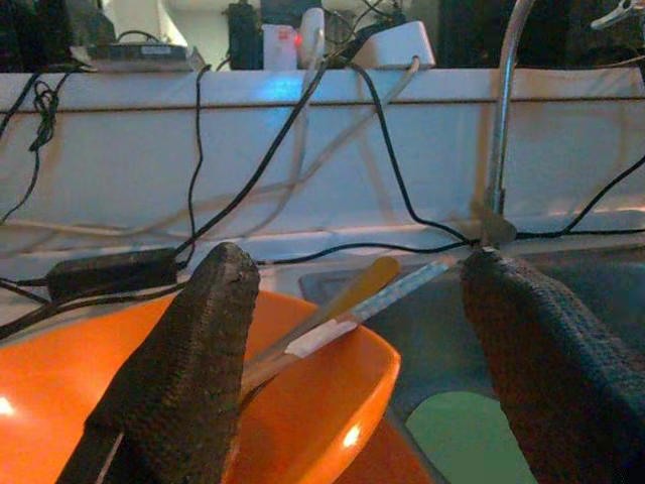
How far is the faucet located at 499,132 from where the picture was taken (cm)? 49.8cm
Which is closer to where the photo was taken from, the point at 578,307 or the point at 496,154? The point at 578,307
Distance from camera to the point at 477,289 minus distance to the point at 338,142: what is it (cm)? -42.3cm
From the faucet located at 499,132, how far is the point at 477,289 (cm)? 46.7cm
